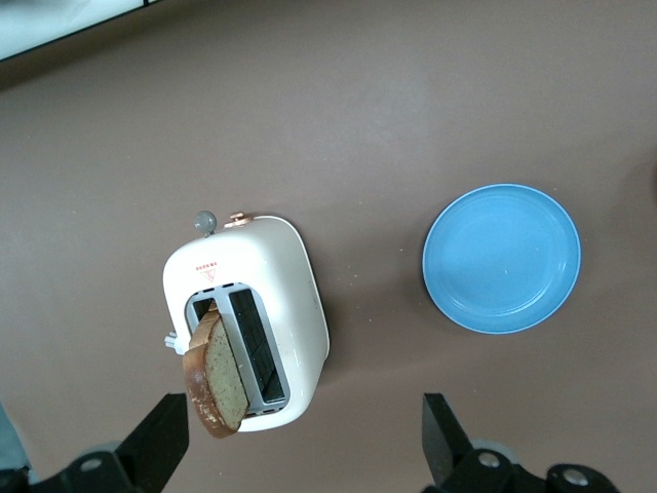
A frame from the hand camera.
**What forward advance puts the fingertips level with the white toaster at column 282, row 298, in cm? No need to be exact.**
25 cm

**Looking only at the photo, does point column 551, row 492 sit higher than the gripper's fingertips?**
no

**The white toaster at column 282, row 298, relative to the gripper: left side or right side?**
left

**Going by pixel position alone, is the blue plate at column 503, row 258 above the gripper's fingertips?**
yes

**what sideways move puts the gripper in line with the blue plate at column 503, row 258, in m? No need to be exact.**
right 0.24 m

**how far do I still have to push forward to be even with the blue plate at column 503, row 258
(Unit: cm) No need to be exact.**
37 cm

